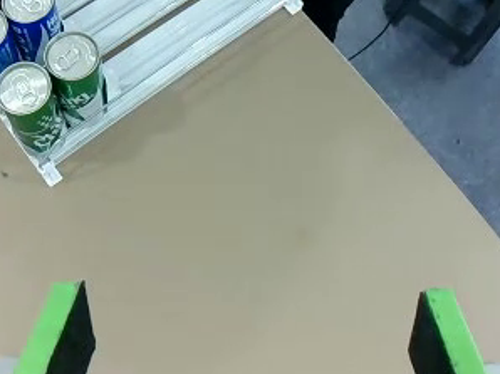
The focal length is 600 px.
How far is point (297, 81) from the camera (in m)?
0.717
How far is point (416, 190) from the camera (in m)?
0.694
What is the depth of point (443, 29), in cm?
175.7
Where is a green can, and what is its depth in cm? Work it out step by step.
Position in the image: (71, 57)
Edge pixels: (55, 85), (102, 67)
Apparent size = sqrt((102 - 55)^2 + (85 - 67)^2) = 50 px
Actual size ≈ 4.7 cm
Distance from the camera = focal length * actual size / apparent size = 600 * 4.7 / 50 = 56.4 cm
